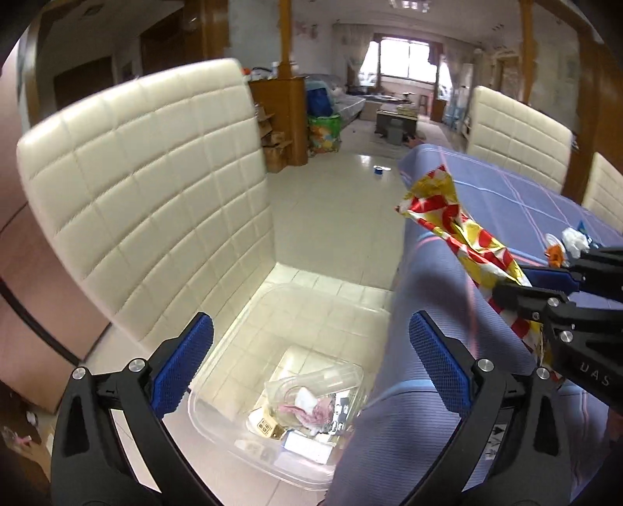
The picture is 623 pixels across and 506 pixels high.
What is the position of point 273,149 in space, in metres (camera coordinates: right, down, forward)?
(-0.322, -0.881, 1.957)

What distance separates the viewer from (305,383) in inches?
14.54

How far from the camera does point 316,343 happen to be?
1.485ft

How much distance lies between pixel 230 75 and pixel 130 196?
0.254 m

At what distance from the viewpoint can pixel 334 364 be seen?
0.417m

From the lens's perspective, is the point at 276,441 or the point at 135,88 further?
the point at 276,441

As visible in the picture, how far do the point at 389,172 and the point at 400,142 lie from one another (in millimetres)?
1014

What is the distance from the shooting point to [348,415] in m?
0.327

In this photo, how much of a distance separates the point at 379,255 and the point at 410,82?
5.243 meters

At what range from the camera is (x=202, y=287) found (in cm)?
38.2

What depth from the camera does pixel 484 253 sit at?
132 mm

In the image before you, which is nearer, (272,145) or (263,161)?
(263,161)

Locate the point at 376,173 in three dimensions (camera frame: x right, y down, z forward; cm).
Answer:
(61.1, -70.8, 209.7)

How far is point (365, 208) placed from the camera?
1.653 meters

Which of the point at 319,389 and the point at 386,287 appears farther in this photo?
the point at 386,287

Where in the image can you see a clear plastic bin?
(233,350)

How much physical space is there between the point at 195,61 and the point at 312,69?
2705mm

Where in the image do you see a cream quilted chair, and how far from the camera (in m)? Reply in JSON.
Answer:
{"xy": [147, 202], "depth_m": 0.251}

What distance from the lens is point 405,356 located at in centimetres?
16.4
